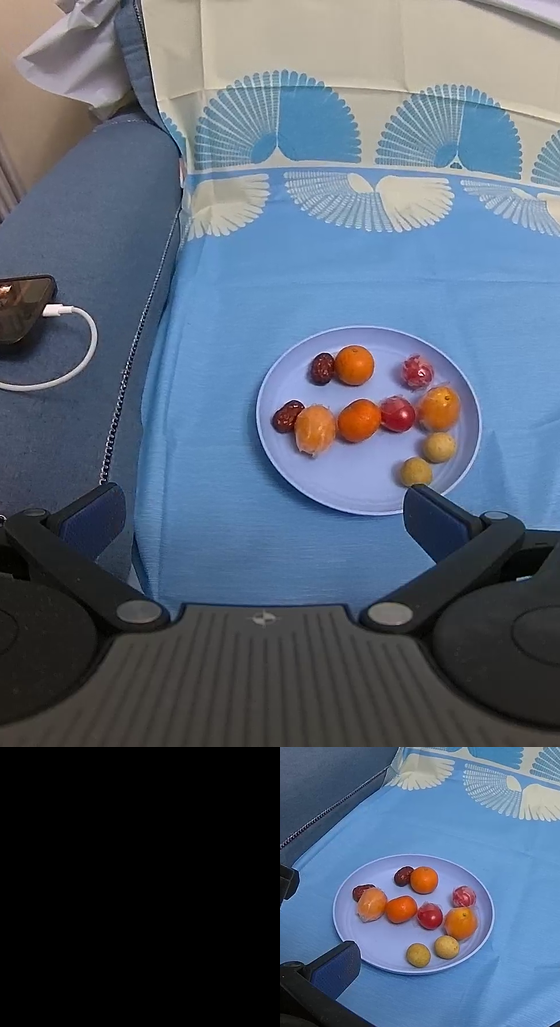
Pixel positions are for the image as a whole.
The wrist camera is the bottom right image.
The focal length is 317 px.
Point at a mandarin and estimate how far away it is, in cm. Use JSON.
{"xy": [401, 909], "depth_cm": 36.8}
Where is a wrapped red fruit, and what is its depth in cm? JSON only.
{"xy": [430, 916], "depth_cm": 37.1}
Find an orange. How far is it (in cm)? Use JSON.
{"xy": [460, 923], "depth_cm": 36.1}
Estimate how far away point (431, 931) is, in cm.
37.8
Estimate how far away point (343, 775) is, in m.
0.53
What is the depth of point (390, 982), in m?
0.32
